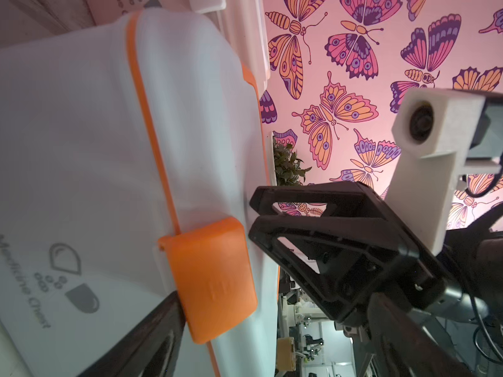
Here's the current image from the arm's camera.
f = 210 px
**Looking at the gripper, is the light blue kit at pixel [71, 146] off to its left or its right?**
Left!

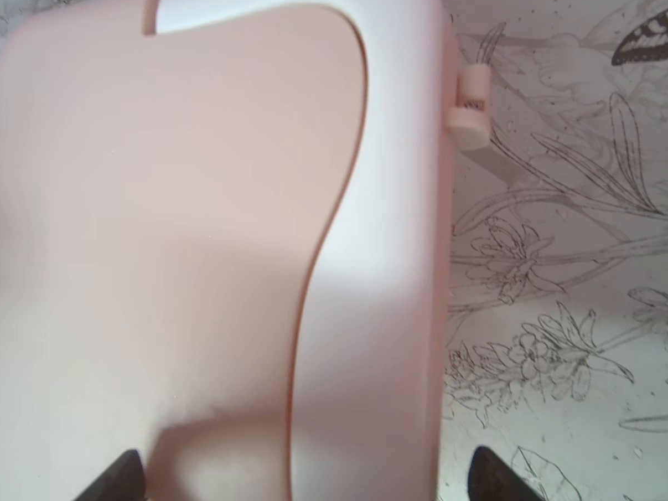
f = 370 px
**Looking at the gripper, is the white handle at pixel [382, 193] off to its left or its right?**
Right!

